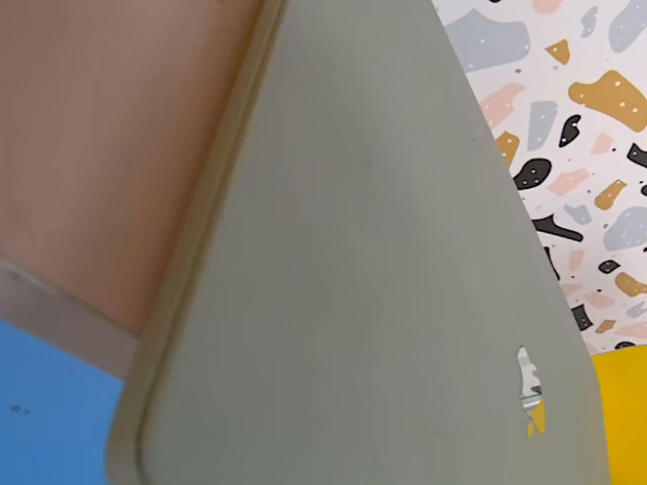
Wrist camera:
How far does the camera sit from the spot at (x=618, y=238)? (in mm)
Roughly 565 mm.
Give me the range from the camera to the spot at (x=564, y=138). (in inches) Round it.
I'd say 19 in.
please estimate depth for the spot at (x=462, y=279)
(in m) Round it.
It's 0.19 m away.
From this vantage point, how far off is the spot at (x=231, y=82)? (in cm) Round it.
Roughly 14 cm.
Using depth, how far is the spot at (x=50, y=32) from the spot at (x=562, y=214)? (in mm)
The distance is about 503 mm.
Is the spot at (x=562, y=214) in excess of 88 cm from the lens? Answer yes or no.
no
